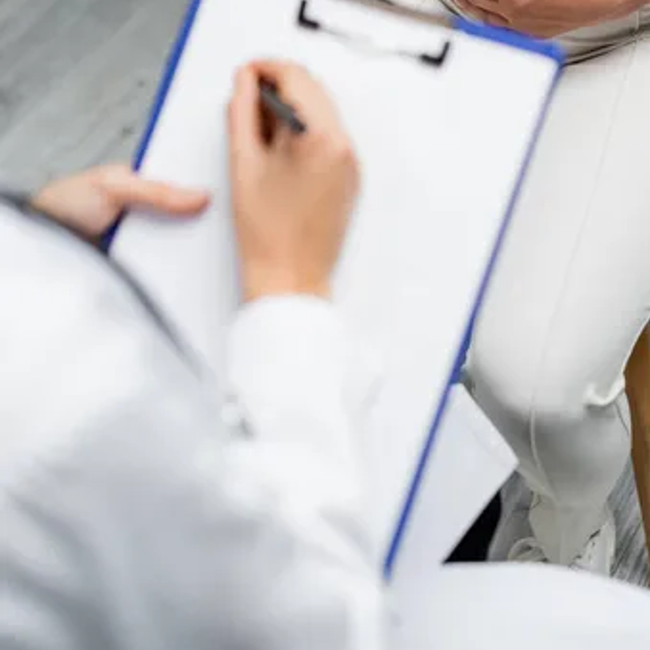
> Range to point <275, 169> in mm? Answer in JSON.
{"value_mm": 1106}
> What's the depth of the blue clipboard clip in this frame in mm? Answer in JSON.
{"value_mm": 1168}
> What distance is point <317, 92> from the camera at in mm? Answer in JSON.
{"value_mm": 1134}
> Now find how far the blue clipboard clip located at <374, 6> is from point <275, 169>. (in mm) Answer in JSON.
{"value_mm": 125}
> I want to know how far point <451, 165> is from the camera. (in mm) Answer in JSON.
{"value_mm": 1161}
> What is the distance between point <363, 236> and point <451, 165>, measured point to point in mm? Answer in JSON.
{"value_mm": 67}
